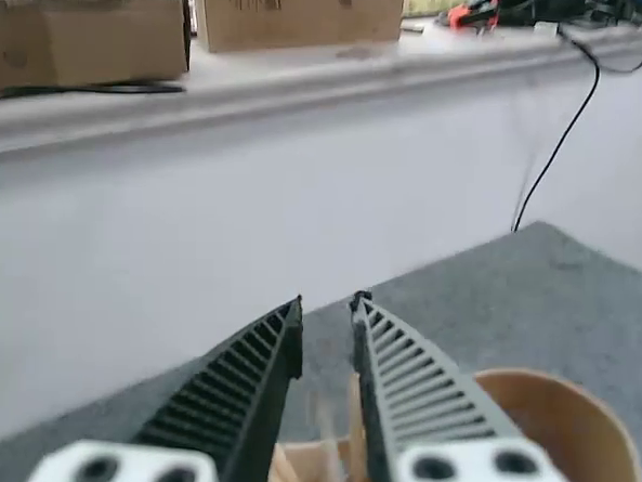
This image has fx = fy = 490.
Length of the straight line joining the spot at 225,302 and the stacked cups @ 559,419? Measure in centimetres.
32.1
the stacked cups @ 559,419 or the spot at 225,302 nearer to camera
stacked cups @ 559,419
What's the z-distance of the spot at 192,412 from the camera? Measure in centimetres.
9.2
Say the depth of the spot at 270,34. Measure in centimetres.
40.8
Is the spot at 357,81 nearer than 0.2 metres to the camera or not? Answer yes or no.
No.
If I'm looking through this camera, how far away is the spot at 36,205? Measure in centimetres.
33.9
